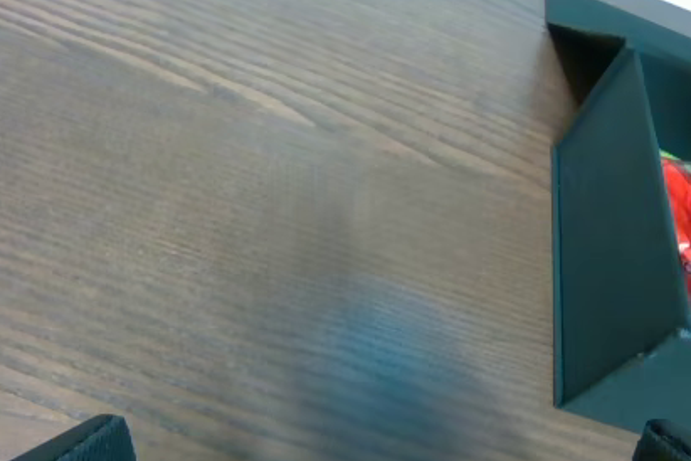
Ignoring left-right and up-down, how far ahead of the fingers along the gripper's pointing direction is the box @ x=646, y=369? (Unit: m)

Estimated 0.092 metres.

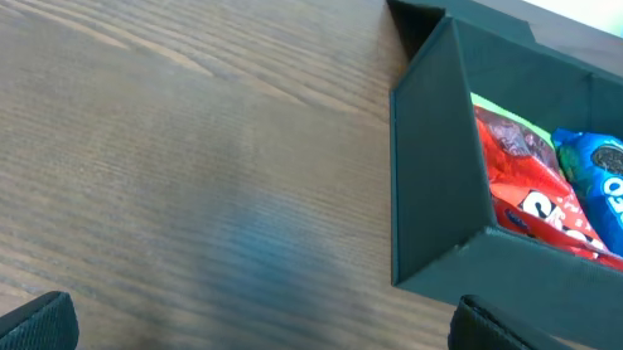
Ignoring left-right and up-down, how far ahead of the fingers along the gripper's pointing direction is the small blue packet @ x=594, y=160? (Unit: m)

Estimated 0.211 metres.

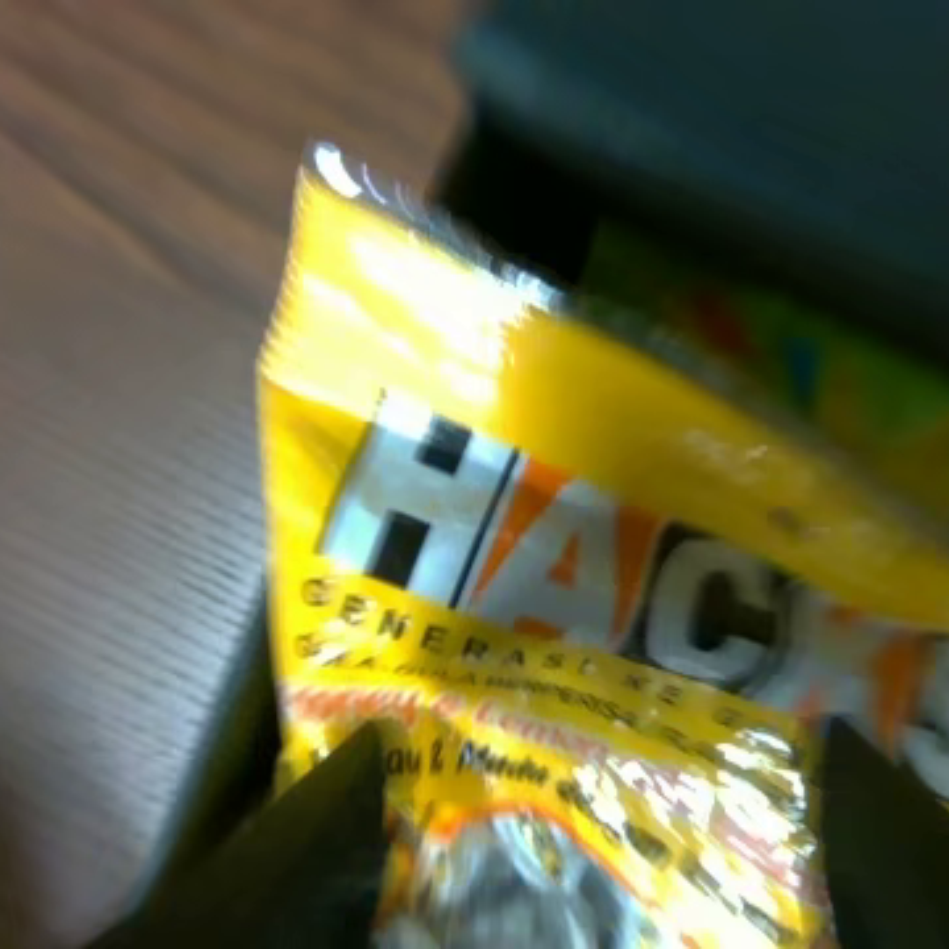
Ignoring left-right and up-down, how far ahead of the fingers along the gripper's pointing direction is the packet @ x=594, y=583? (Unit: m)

Estimated 0.013 metres.

